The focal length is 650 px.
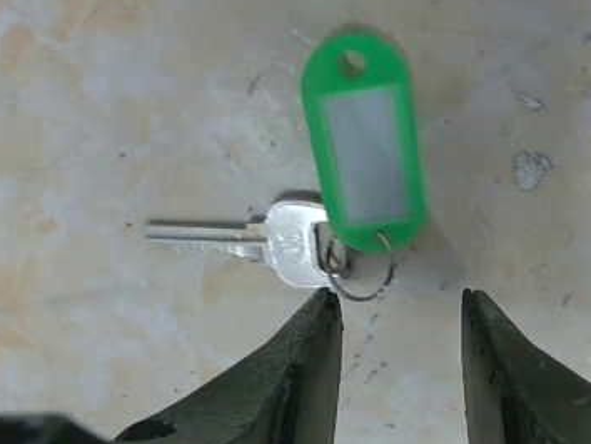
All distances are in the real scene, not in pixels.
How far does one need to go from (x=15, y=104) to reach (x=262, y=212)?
0.063m

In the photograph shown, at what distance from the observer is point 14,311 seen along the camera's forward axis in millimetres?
196

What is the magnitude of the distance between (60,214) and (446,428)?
114mm

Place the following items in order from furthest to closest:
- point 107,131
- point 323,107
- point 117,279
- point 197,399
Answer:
point 117,279 → point 107,131 → point 323,107 → point 197,399

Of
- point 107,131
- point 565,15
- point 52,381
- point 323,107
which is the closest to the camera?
point 565,15

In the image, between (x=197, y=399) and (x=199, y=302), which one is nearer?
(x=197, y=399)

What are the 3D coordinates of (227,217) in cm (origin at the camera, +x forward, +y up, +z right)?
(16.0, 0.1, -1.6)

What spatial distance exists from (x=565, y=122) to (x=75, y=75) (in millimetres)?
107

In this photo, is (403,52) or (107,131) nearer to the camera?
(403,52)

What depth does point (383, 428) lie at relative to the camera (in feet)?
0.583

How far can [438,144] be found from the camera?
0.446 ft

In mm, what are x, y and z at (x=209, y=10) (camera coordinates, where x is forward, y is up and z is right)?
(138, 43, -17)

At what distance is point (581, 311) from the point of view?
0.144m

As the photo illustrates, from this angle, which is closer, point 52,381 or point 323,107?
point 323,107

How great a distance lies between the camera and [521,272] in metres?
0.144

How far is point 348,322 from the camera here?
165mm

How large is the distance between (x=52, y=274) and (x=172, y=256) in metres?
0.037

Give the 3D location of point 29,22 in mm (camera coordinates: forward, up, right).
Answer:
(152, 43, -57)

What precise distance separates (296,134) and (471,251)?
47 millimetres

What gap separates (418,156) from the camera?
5.41 inches

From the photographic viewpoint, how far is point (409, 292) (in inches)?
6.11

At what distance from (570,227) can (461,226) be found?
0.078 ft

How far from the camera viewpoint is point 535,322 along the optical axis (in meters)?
0.149
